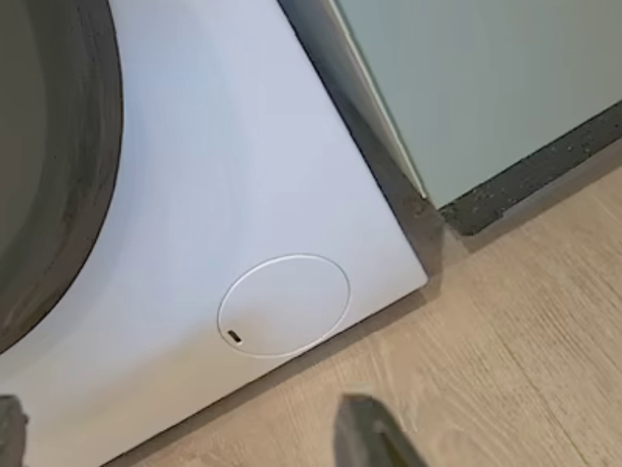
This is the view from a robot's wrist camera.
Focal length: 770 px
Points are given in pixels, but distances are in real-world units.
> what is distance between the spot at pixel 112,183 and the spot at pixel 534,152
Around 34.2 cm
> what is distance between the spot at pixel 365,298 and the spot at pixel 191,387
Around 16.8 cm
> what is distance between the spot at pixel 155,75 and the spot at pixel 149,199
Around 9.2 cm
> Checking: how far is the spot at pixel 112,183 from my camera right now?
Around 46.8 cm
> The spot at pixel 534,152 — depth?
Around 64.2 cm
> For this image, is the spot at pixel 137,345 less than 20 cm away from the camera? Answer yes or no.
No
